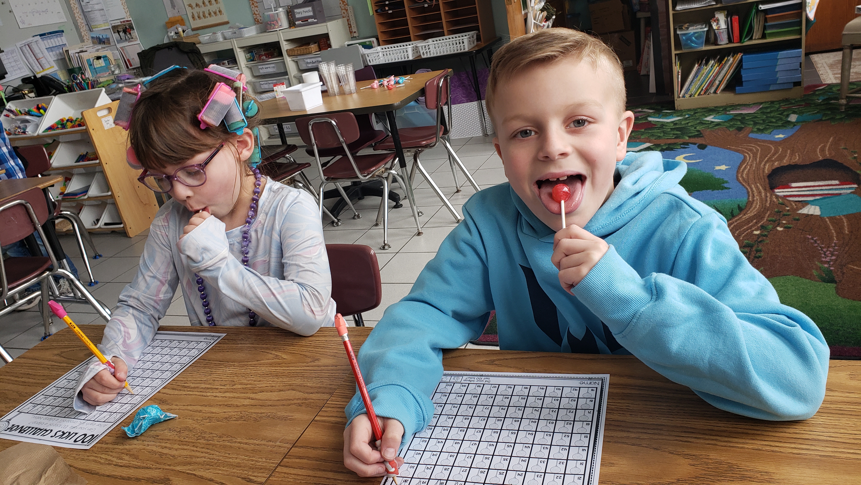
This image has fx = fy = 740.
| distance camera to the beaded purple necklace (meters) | 1.184 |
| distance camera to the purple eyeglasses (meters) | 1.093 |
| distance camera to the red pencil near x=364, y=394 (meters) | 0.726 |
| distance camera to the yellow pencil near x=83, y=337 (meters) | 0.919 |
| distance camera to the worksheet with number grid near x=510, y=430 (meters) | 0.754 |
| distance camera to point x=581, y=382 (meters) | 0.797 |
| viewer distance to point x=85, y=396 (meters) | 0.957 |
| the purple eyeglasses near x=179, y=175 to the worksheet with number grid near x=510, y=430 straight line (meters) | 0.633 |
